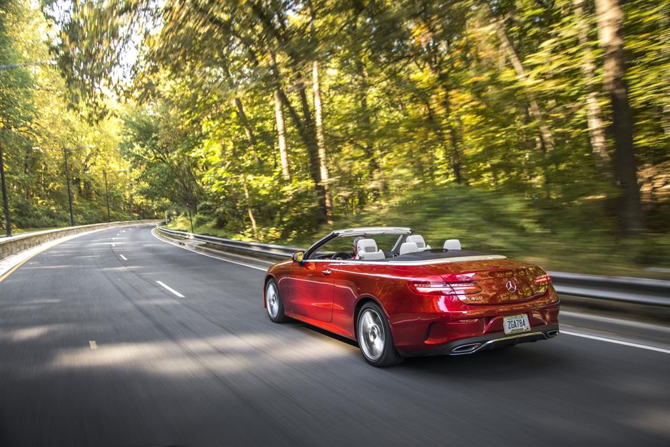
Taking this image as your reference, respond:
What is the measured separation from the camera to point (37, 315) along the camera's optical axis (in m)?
8.56

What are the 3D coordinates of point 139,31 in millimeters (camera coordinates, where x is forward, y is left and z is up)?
(14727, 5540, 5456)

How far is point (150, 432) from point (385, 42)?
1105cm

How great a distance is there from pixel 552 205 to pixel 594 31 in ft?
13.1

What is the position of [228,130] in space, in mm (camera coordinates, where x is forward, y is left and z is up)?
(23078, 4726, 4130)

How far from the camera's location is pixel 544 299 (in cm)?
479

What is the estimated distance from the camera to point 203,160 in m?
24.6

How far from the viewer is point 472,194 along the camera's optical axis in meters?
12.0

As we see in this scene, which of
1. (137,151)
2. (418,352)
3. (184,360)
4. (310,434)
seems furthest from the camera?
(137,151)

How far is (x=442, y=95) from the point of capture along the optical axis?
546 inches

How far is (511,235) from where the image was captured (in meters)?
10.8

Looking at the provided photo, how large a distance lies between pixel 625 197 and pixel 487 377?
6.04 meters

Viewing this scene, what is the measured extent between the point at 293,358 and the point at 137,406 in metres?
1.74

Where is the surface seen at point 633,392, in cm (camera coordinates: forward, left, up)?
(411, -237, -134)

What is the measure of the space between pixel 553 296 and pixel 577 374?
0.72 m

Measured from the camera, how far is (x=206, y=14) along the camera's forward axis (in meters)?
13.2

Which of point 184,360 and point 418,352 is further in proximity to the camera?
point 184,360

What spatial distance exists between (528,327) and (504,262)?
0.66 metres

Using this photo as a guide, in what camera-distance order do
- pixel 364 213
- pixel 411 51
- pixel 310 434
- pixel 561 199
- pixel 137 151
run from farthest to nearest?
pixel 137 151 → pixel 364 213 → pixel 411 51 → pixel 561 199 → pixel 310 434

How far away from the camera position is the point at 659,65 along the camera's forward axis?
1034 cm

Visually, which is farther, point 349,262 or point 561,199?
point 561,199

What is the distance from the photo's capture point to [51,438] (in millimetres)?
3605

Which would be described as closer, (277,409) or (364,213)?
(277,409)
